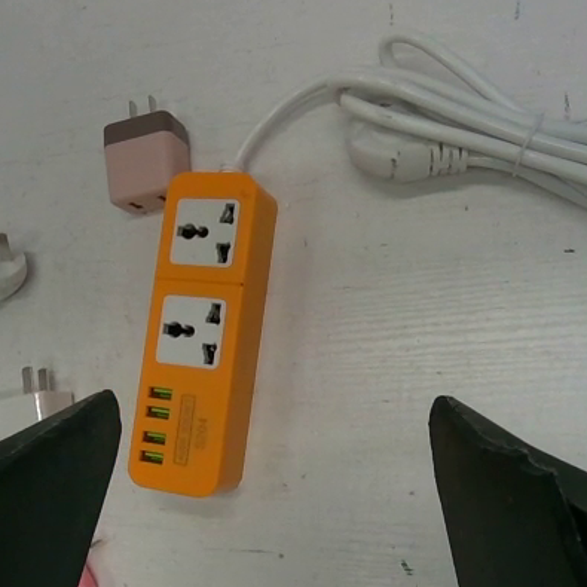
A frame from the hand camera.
Which way in the image, up or down, should the robot move the orange power strip to put it at the pink plug adapter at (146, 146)? up
From this view, does the orange power strip appear narrower than 96 millimetres? True or false? true
which direction does the pink plug adapter have to move sideways to be centered in the pic? right
